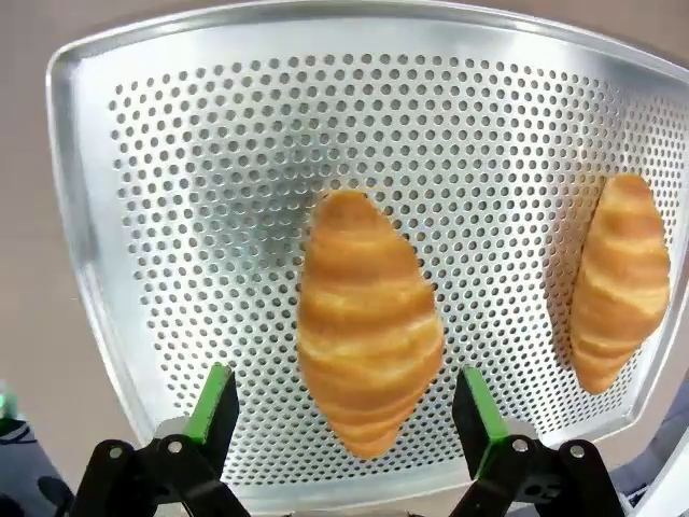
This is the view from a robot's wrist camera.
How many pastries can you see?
There are two pastries.
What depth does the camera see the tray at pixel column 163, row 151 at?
0.157 m
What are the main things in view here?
Bread pastries, a perforated metal tray and gripper fingers.
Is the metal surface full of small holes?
Yes, it is covered in many small round holes.
